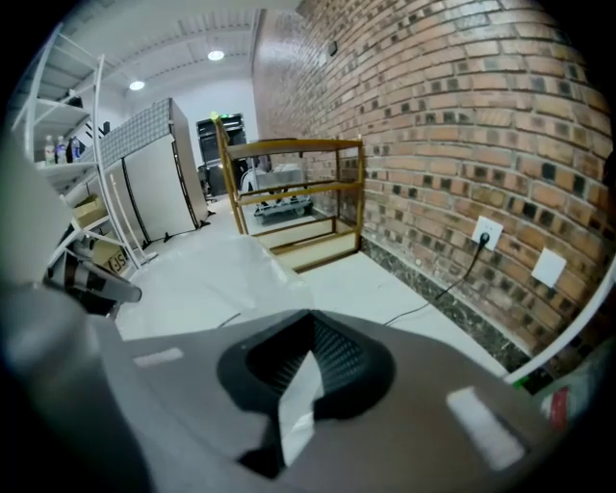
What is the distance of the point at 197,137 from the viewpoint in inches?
142.79

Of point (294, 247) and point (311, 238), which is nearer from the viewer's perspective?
point (294, 247)

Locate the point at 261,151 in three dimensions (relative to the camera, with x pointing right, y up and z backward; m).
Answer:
(-0.239, 0.436, -0.619)

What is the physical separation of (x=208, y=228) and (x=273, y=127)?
2.206 m

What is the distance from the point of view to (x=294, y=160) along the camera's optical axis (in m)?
1.805

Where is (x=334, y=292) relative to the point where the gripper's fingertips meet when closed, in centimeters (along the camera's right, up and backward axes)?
(12.4, -19.6, -58.3)

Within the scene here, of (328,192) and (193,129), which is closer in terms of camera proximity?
(328,192)

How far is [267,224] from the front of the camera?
1591 mm

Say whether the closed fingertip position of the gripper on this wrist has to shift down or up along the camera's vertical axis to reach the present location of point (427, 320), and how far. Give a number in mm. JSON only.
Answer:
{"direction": "down", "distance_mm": 279}

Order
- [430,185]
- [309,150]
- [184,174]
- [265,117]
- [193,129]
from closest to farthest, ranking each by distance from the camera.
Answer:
[430,185], [309,150], [184,174], [265,117], [193,129]

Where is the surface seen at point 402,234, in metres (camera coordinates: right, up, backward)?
(0.450, 0.036, -0.643)

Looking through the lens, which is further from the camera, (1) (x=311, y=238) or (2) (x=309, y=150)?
(1) (x=311, y=238)

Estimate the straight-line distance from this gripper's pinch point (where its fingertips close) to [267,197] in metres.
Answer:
0.558

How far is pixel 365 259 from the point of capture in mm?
895

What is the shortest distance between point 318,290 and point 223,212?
244.1 cm

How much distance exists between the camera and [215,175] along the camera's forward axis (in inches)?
156.34

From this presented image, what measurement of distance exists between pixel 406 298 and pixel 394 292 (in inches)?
2.70

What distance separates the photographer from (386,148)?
577 millimetres

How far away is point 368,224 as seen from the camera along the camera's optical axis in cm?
86.7

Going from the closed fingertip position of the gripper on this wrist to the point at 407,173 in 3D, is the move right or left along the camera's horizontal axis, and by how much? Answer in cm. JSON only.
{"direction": "right", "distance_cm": 42.5}

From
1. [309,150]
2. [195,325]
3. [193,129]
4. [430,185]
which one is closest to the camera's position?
[430,185]

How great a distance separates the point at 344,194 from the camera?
3.305 ft

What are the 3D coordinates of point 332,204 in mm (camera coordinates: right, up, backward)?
(184, 314, -1197)

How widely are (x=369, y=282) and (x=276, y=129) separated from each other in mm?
2820

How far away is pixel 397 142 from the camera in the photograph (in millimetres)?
511

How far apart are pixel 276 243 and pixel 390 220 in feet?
2.386

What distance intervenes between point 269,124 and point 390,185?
3270 mm
